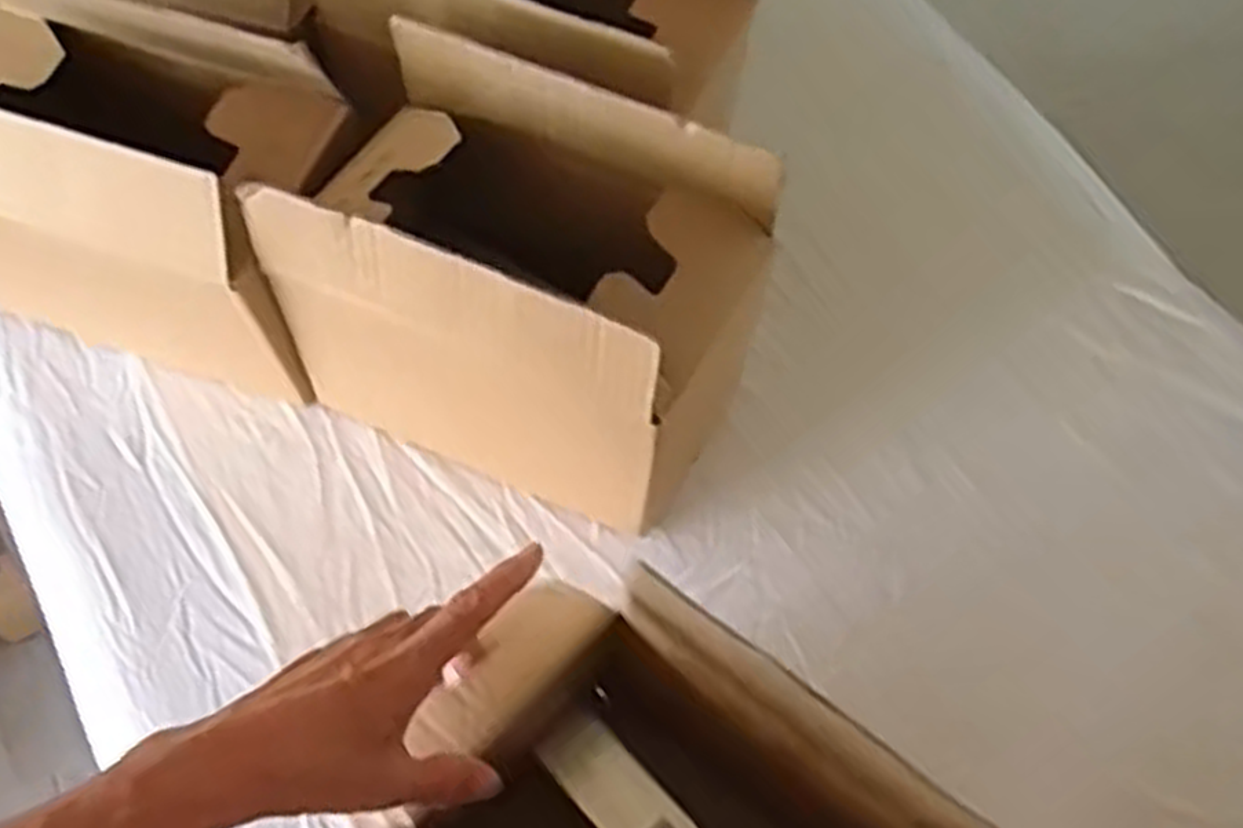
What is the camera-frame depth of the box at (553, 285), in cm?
62.6
